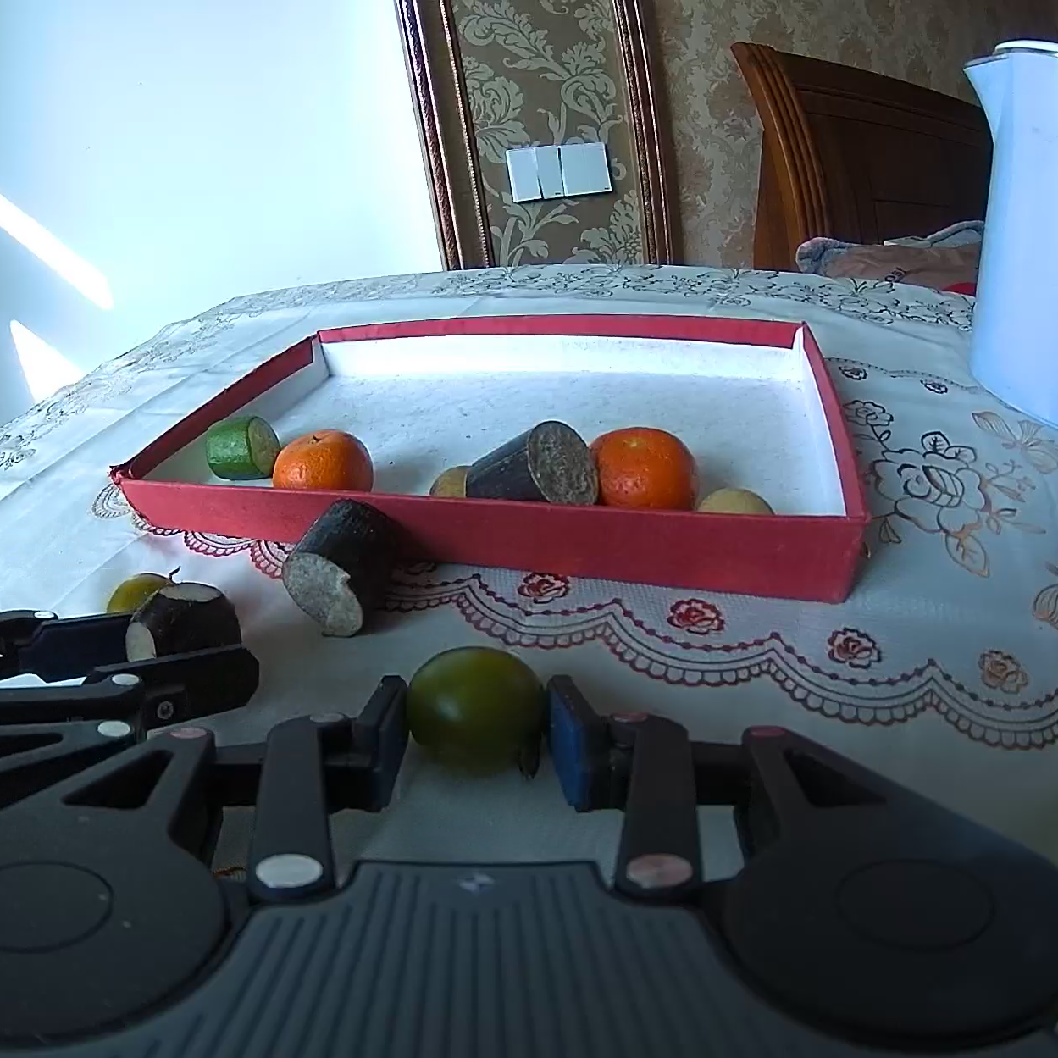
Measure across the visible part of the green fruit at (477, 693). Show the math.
True size ≈ 2.7 cm
Edges: (465, 768), (485, 648)
Size in pixels = √((485 − 465)² + (768 − 648)²) = 122 px
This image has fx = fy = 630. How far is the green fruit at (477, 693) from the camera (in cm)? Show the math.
Distance = focal length × true size ÷ size in pixels = 630 × 2.7 ÷ 122 = 13.9 cm
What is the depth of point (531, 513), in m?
0.198
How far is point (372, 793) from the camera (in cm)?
9.5
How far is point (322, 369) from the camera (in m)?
0.419
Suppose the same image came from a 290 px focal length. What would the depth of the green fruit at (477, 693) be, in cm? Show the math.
Distance = focal length × true size ÷ size in pixels = 290 × 2.7 ÷ 122 = 6.4 cm
